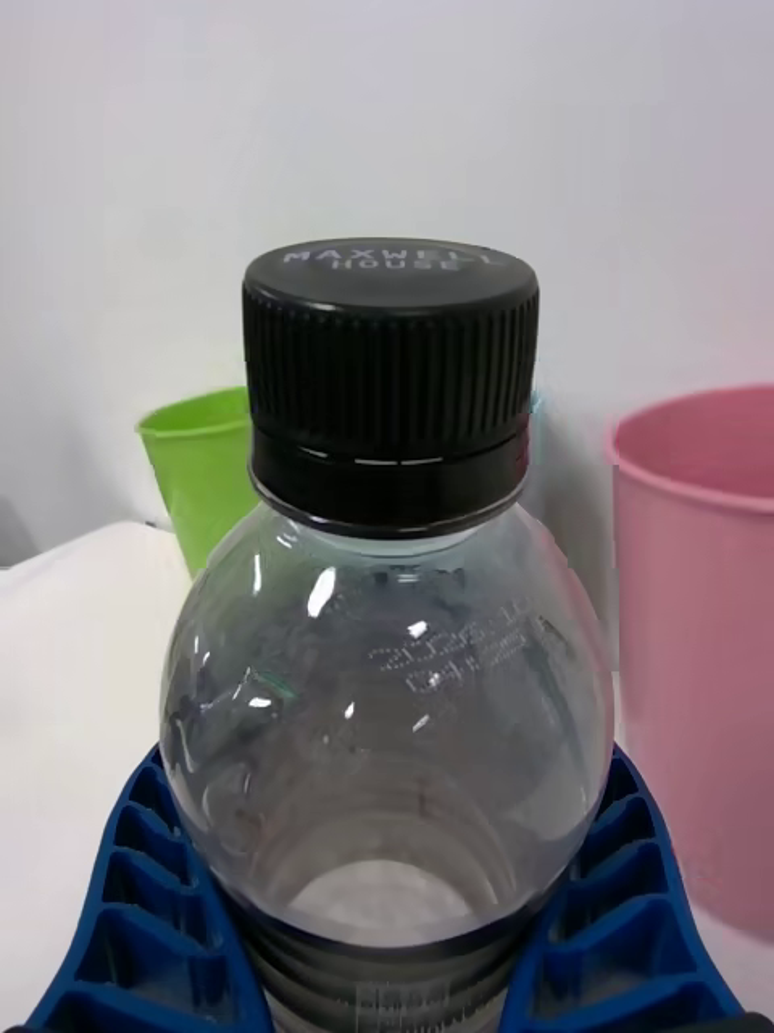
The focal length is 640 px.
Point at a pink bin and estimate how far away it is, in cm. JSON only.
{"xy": [694, 501], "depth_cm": 22.8}
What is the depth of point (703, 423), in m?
0.331
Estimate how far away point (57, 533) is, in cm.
125.4
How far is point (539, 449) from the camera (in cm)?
44.9
